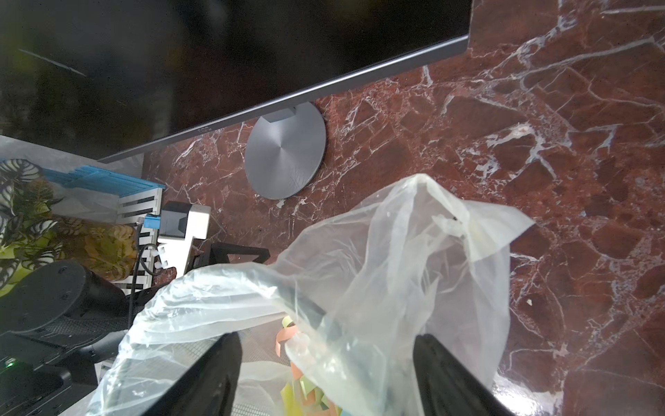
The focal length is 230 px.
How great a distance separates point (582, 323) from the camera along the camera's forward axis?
25.0 centimetres

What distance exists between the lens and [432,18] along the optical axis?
0.172 metres

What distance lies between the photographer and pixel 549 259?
27.1 centimetres

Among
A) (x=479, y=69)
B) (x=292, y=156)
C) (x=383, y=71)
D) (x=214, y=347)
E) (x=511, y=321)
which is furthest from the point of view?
(x=292, y=156)

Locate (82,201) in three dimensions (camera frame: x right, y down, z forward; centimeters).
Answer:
(-68.4, -2.1, 65.9)

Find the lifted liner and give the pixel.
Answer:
[377,288]

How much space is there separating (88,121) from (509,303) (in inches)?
22.13

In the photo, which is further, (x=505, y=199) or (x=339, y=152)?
(x=339, y=152)

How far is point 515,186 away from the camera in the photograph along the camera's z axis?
296 millimetres

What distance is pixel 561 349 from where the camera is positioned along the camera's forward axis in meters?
0.254

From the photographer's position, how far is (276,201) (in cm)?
46.9

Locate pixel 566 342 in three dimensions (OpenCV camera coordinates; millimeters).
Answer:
(263, 134, 253)

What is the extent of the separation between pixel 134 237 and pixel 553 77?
92.9cm

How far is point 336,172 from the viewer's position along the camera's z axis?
41.8 centimetres

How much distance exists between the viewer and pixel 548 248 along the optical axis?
0.894ft

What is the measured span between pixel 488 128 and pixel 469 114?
0.033 m

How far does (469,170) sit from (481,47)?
6.86 inches

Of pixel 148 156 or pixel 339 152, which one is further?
pixel 148 156
